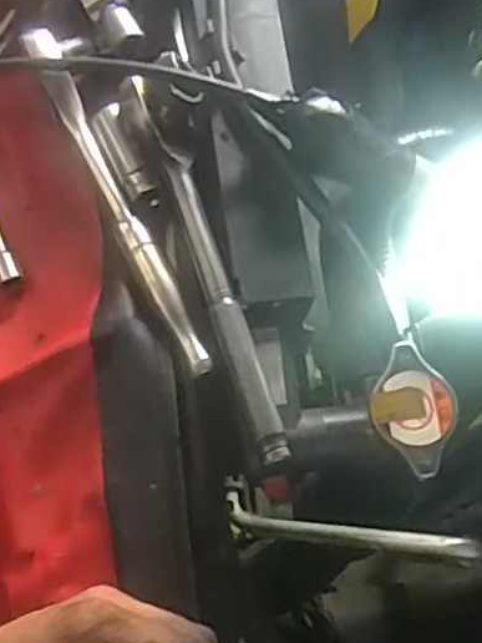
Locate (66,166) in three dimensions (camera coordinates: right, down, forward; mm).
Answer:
(-109, -97, 488)

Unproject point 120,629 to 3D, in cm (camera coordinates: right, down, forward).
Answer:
(-5.4, 13.7, 34.3)

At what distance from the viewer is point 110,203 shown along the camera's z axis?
0.453 meters

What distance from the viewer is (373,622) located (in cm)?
64.2

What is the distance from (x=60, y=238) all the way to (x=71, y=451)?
0.135 meters

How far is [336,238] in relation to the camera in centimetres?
47.0

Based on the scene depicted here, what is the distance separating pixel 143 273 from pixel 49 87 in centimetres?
12.6

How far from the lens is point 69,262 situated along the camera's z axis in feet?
1.544

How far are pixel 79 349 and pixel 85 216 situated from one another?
0.089 m

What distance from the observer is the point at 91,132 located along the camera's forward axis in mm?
456

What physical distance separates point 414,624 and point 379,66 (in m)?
0.494

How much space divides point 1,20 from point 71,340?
0.221 m

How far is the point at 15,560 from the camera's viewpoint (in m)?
0.435

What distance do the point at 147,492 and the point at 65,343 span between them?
0.323ft

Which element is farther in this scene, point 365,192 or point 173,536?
point 365,192

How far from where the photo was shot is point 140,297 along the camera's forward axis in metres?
0.431

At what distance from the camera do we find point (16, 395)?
44.7cm

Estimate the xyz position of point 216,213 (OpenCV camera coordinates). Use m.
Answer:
(-0.014, -0.061, 0.441)

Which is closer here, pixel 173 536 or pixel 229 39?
pixel 173 536

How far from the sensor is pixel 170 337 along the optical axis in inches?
16.77
